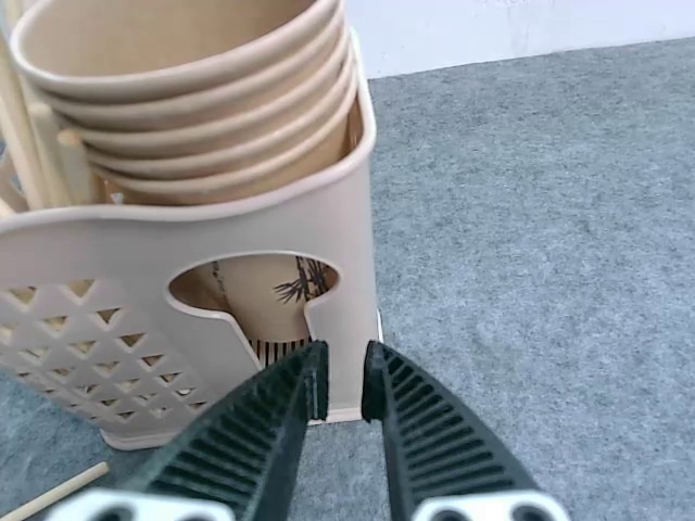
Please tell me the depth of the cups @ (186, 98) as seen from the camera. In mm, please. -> roughly 95 mm
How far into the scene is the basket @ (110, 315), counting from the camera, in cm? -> roughly 15.6 cm
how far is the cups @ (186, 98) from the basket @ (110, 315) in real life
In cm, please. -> roughly 9.0 cm
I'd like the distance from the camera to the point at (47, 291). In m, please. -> roughly 0.136 m
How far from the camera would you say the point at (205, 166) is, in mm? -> roughly 108 mm
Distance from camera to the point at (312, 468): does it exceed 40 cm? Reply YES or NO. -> NO
